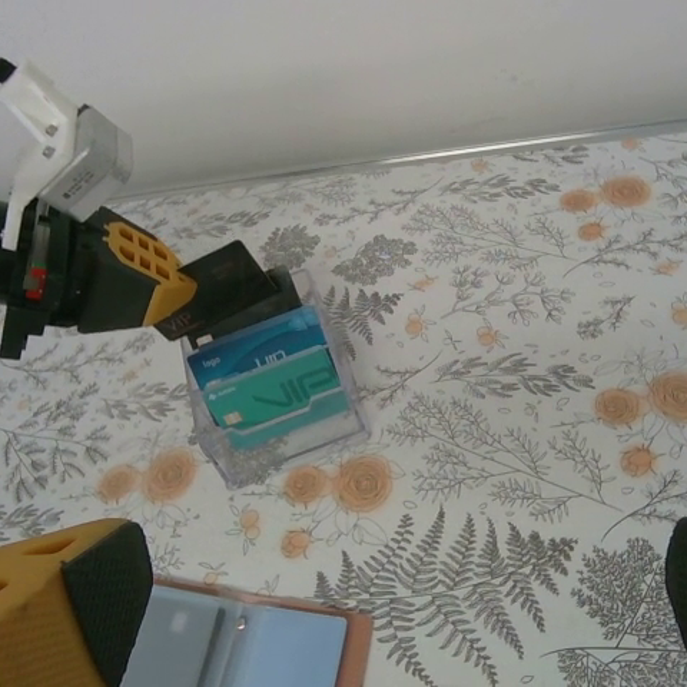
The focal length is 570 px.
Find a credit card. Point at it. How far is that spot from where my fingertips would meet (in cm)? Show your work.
Where the fingertips would meet: at (408, 547), depth: about 9.4 cm
Credit card: at (294, 332), depth: about 39.3 cm
Ahead = object depth - fingertip depth = 39.3 - 9.4 = 29.9 cm
Right of the fingertips: about -7.8 cm
Down from the fingertips: about -4.1 cm
Distance = sqrt(ahead^2 + right^2 + down^2) = sqrt(29.9^2 + (-7.8)^2 + (-4.1)^2) = 31.2 cm
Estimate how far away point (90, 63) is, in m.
0.580
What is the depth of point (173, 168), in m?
0.667
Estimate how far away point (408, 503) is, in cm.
36.2
